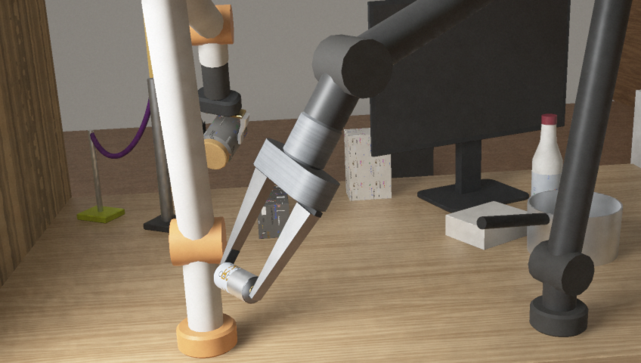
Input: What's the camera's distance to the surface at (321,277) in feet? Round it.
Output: 5 feet
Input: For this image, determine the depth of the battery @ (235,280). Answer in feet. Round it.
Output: 3 feet
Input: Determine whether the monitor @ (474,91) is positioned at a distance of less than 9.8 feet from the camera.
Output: Yes
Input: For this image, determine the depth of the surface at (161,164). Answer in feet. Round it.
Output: 5 feet
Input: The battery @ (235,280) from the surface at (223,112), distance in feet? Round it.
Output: 2 feet
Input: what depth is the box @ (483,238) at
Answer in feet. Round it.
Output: 5 feet
